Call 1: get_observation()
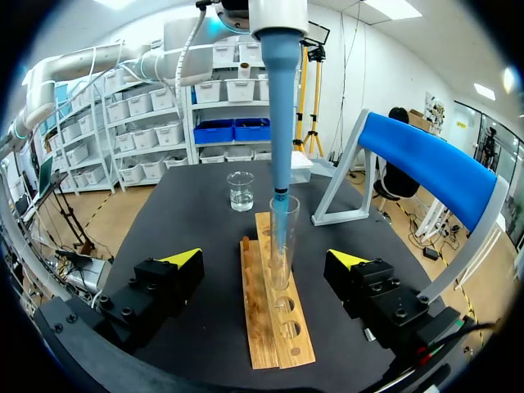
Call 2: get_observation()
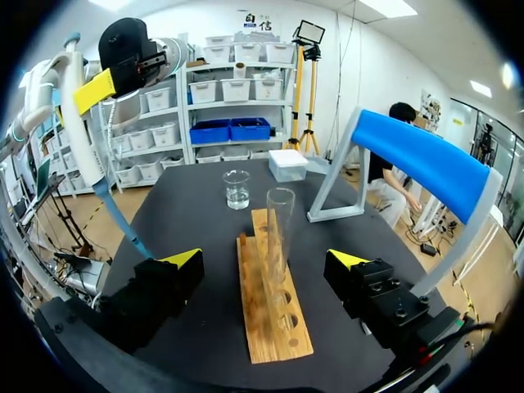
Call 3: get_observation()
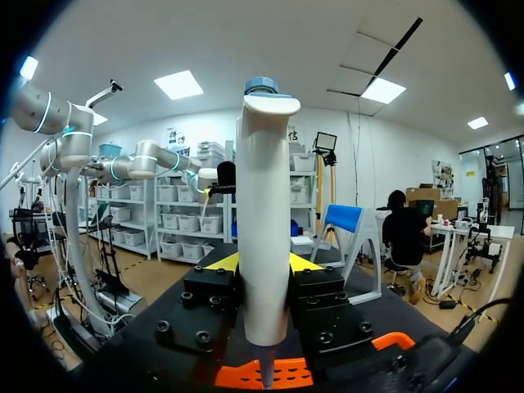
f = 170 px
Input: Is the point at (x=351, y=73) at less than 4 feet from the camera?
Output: No
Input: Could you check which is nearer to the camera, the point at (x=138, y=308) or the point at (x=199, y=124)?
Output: That's the point at (x=138, y=308).
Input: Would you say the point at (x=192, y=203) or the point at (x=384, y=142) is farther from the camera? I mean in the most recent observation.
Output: The point at (x=384, y=142), by depth.
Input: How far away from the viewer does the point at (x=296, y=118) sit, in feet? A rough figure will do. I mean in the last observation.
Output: 9 feet.
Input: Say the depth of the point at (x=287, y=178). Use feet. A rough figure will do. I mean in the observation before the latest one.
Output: About 2 feet from the camera.
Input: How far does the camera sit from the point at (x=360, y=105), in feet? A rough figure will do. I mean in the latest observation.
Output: The camera is 8 feet from the point at (x=360, y=105).
